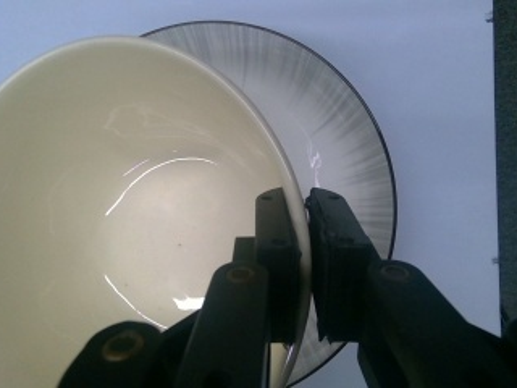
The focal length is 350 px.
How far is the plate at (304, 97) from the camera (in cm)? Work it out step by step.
True span ≈ 12.4 cm
Edges: (210, 21), (395, 208)
Span in pixels = √((395 - 210)² + (208 - 21)²) = 263 px
Depth = focal length × true span / span in pixels = 350 × 12.4 / 263 = 16.5 cm
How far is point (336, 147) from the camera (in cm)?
17.2
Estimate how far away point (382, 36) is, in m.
0.190
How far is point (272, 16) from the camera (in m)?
0.199
